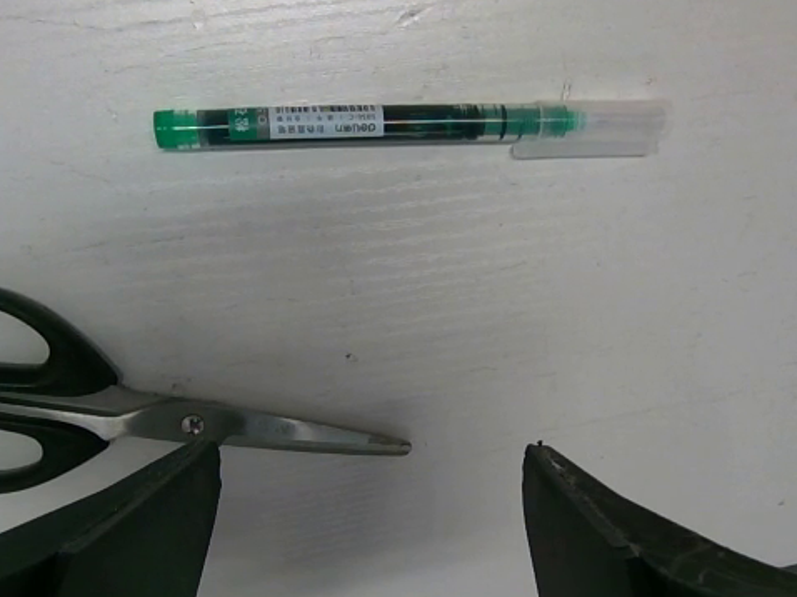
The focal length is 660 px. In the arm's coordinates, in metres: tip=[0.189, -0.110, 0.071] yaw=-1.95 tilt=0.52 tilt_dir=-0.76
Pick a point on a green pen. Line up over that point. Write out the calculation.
Green pen: pixel (554, 129)
Spot straight below the gripper: (332, 360)
Error right in the image: about 0.064 m
Error up in the image: about 0.069 m
Image right, in the arm's axes = (cos(yaw), sin(yaw)) = (cos(-1.95), sin(-1.95)) = (-0.370, -0.929)
Image up, in the arm's axes = (-sin(yaw), cos(yaw)) = (0.929, -0.370)
Move = error right * image right + error up * image up = 0.064 * (-0.370, -0.929) + 0.069 * (0.929, -0.370) = (0.040, -0.085) m
New position = tip + move = (0.189, -0.110) + (0.040, -0.085) = (0.229, -0.195) m
Length of the move = sqrt(0.040^2 + (-0.085)^2) = 0.094 m
Lined up before the move (within 0.02 m)? 0.094 >= 0.02, so no
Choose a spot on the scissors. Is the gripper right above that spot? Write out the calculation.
Scissors: pixel (67, 402)
Spot straight below the gripper: (332, 360)
Error right in the image: about -0.079 m
Error up in the image: about -0.005 m
Image right, in the arm's axes = (cos(yaw), sin(yaw)) = (cos(-1.95), sin(-1.95)) = (-0.370, -0.929)
Image up, in the arm's axes = (-sin(yaw), cos(yaw)) = (0.929, -0.370)
Move = error right * image right + error up * image up = -0.079 * (-0.370, -0.929) + (-0.005) * (0.929, -0.370) = (0.025, 0.075) m
New position = tip + move = (0.189, -0.110) + (0.025, 0.075) = (0.214, -0.035) m
Length of the move = sqrt(0.025^2 + 0.075^2) = 0.079 m
Lined up (within 0.02 m)? 0.079 >= 0.02, so no
